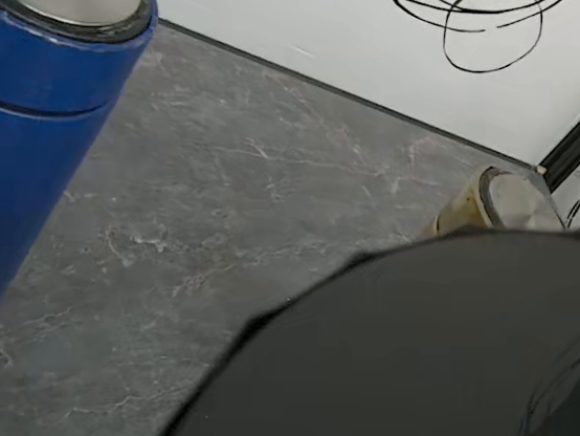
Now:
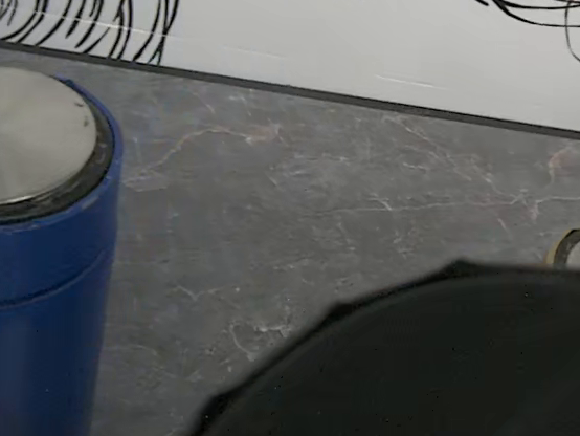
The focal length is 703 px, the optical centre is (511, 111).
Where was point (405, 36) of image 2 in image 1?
[296, 0]
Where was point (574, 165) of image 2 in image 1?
[431, 154]
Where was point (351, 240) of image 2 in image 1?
[226, 177]
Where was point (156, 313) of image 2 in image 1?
hidden
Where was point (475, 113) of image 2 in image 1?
[344, 90]
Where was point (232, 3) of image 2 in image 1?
out of view
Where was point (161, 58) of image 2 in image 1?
out of view
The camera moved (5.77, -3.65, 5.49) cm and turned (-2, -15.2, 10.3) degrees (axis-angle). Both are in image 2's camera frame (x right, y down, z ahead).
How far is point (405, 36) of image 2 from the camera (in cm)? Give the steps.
Same point in image 1: (296, 0)
Lens distortion: small, but non-square pixels can throw off triangulation
Depth ≈ 66.0 cm
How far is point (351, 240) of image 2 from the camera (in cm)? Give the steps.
Same point in image 1: (226, 177)
Lens distortion: small, but non-square pixels can throw off triangulation
Depth ≈ 51.6 cm
